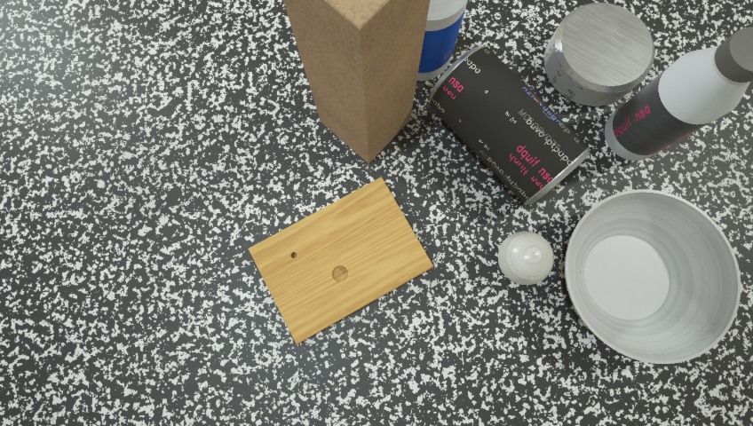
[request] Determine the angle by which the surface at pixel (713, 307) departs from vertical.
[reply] about 33 degrees
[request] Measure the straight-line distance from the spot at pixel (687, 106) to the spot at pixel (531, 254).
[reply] about 144 mm
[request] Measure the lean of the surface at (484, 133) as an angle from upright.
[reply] about 36 degrees
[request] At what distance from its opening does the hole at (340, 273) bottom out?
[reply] about 5 mm
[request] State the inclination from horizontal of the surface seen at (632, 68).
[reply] about 0 degrees
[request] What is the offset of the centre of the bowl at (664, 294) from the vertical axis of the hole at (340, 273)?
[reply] about 236 mm
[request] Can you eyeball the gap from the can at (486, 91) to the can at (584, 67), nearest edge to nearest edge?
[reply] about 39 mm
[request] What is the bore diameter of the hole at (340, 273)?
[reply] about 13 mm
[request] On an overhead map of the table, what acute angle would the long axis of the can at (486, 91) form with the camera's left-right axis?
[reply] about 49 degrees
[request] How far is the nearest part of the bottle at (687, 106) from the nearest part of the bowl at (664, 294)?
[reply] about 39 mm
